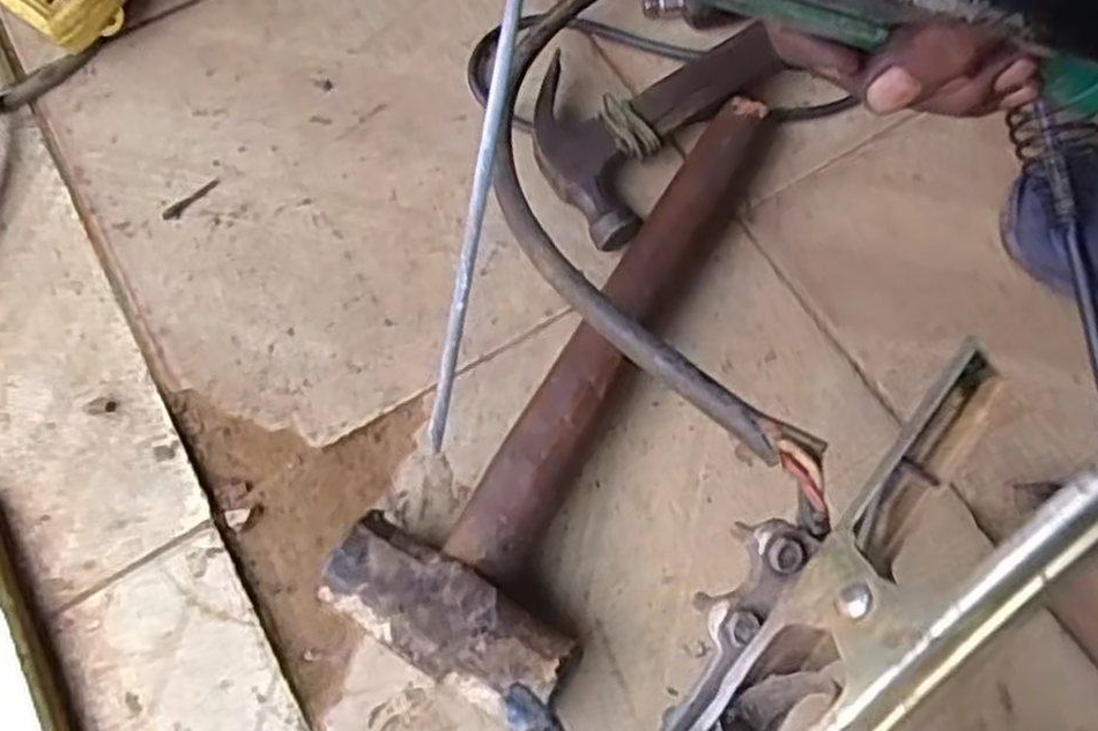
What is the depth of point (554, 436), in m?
0.396
